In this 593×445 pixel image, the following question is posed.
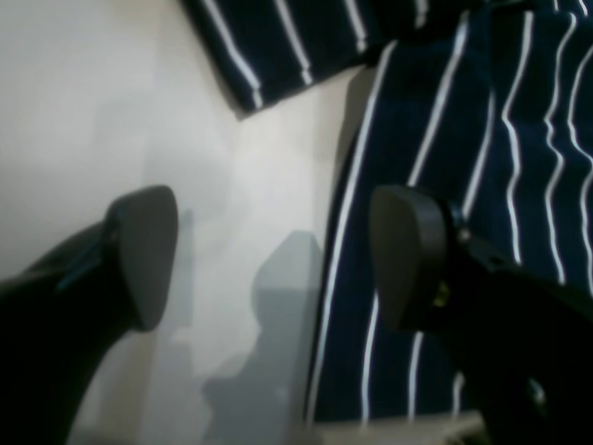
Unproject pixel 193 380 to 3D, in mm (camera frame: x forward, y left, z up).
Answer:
(130, 40, -61)

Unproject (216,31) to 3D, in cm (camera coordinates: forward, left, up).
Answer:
(12.9, 3.1, 7.2)

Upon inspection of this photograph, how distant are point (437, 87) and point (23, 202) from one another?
0.549 ft

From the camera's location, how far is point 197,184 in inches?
5.15

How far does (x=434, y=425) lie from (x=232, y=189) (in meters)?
0.143

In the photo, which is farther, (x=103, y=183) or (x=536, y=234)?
(x=536, y=234)

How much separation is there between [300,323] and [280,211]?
48 millimetres

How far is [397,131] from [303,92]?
0.146 ft

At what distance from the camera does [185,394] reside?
128mm

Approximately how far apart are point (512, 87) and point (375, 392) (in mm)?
168

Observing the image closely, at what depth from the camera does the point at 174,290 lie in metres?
0.128

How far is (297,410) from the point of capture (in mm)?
142

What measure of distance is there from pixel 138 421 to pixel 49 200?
0.086 metres

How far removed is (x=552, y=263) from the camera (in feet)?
0.654

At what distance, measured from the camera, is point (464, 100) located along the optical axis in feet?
0.499

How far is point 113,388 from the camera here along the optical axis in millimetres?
121

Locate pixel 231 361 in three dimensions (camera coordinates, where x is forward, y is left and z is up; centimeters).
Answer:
(13.4, 2.6, -5.5)

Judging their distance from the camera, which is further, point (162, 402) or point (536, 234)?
point (536, 234)

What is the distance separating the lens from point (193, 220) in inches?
5.12

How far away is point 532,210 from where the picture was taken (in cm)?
19.4
